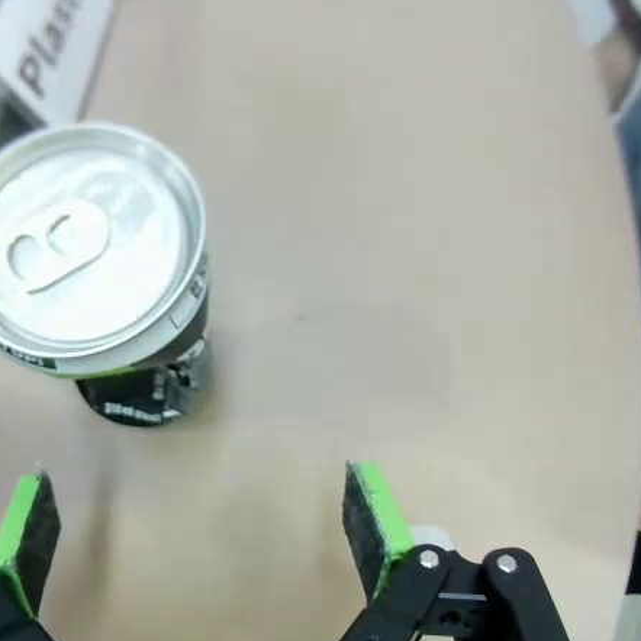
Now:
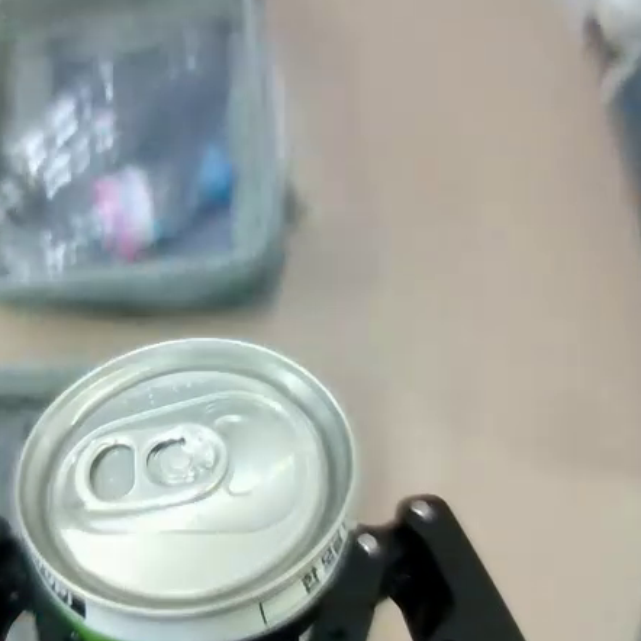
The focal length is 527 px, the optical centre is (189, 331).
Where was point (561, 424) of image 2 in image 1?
hidden
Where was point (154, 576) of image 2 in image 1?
moved
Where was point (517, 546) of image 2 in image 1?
out of view
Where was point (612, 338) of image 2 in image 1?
[566, 425]
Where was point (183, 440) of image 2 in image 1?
moved
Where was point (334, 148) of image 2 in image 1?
[141, 82]
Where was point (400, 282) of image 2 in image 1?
hidden
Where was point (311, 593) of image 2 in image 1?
on the gripper
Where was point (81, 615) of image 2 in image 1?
on the gripper
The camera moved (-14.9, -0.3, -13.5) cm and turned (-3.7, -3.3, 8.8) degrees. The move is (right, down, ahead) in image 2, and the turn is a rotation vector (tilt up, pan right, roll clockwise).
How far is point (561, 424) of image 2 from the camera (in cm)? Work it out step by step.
In image 1: hidden, so can't triangulate
Depth by eye: about 32.8 cm
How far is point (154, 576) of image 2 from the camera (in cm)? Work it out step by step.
In image 1: it moved, so can't triangulate
Depth by eye: about 8.0 cm
